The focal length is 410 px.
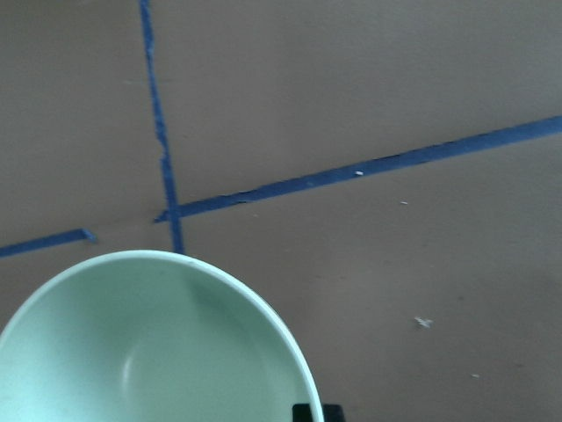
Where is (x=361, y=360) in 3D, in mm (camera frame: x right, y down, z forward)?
(55, 106, 284)

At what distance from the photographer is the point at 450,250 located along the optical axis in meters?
0.270

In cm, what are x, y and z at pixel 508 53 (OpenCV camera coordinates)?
(14.8, -10.2, 26.5)

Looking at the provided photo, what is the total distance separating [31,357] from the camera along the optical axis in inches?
6.89

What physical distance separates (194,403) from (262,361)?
40 mm

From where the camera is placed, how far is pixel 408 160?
0.925 ft

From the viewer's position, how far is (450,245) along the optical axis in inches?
10.62

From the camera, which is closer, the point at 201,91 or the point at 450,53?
the point at 450,53

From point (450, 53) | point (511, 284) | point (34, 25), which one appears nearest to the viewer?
point (511, 284)

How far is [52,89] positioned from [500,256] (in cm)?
42.1

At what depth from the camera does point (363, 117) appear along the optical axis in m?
0.295

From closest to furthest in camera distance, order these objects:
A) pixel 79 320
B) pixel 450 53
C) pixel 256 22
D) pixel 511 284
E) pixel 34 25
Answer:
pixel 79 320 < pixel 511 284 < pixel 450 53 < pixel 256 22 < pixel 34 25

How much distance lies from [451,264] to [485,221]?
0.035 meters

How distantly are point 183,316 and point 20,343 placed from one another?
68mm

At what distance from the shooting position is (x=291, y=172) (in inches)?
12.23

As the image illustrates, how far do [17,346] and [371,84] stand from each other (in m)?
0.262

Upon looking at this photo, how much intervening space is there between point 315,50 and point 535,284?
0.725 feet

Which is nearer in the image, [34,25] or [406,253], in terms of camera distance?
[406,253]

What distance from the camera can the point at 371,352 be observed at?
11.11 inches

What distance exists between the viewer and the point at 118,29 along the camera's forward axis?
377 millimetres

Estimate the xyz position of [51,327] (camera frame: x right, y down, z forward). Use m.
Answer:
(-0.101, 0.051, 0.177)

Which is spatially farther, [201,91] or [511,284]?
[201,91]

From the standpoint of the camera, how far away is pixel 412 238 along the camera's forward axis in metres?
0.278
